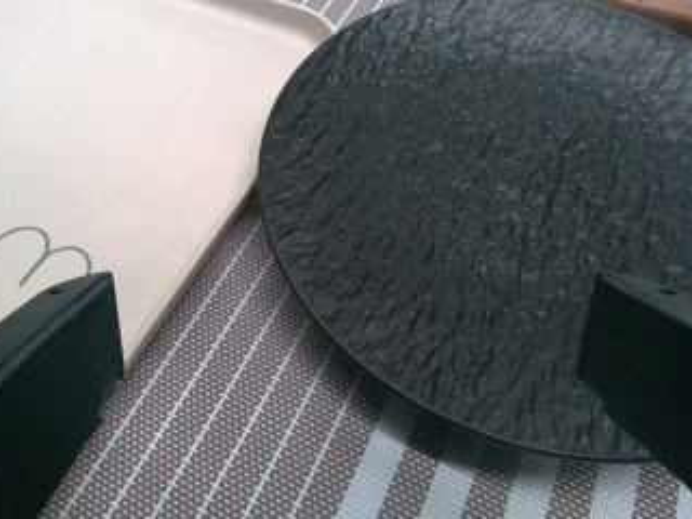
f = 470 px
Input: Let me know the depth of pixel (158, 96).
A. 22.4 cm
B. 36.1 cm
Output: A. 22.4 cm
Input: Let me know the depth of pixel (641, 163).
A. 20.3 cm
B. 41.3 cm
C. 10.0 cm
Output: A. 20.3 cm
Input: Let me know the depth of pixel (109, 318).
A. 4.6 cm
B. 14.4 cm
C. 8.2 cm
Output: C. 8.2 cm
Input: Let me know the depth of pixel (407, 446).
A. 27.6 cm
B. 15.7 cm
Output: B. 15.7 cm
